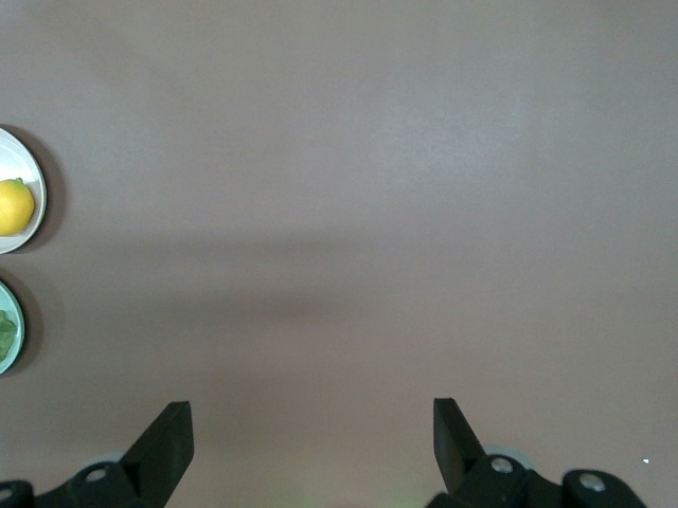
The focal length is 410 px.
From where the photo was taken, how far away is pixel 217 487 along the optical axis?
70.2 centimetres

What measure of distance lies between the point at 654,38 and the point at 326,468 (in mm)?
800

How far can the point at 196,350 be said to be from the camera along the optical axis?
2.166ft

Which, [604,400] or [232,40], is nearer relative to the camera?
[232,40]

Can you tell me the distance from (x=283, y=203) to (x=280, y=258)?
0.084 m

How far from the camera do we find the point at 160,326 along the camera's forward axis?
2.153ft

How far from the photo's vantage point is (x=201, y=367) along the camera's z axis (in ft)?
2.181

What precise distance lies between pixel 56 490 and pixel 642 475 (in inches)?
32.97

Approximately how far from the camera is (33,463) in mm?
714

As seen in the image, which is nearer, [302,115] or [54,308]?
[302,115]

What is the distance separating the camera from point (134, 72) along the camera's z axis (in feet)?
1.941

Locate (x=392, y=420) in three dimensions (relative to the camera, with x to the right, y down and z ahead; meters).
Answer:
(0.083, 0.268, 0.663)

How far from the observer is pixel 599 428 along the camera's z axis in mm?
646

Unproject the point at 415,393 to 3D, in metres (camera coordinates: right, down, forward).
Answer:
(0.118, 0.220, 0.653)

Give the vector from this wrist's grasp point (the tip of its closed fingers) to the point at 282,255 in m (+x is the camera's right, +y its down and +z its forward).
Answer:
(-0.079, -0.060, 0.462)

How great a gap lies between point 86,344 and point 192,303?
19.9 centimetres

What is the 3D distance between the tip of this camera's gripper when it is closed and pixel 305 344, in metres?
0.494

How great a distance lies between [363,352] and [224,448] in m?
0.293

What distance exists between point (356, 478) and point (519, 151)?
1.906 ft

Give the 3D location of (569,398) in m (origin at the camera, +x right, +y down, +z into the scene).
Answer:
(0.359, 0.225, 0.641)

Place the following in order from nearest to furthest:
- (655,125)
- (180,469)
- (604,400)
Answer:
(180,469) < (655,125) < (604,400)

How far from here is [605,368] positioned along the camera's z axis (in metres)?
0.629

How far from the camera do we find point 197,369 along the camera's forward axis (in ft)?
2.185

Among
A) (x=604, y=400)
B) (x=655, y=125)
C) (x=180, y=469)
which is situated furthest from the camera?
(x=604, y=400)

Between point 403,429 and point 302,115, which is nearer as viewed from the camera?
point 302,115

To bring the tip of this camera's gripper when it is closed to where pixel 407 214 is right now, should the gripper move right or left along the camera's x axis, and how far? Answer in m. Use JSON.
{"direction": "right", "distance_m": 0.108}

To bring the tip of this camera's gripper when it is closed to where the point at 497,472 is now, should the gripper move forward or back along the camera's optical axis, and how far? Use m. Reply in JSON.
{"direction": "back", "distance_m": 0.063}
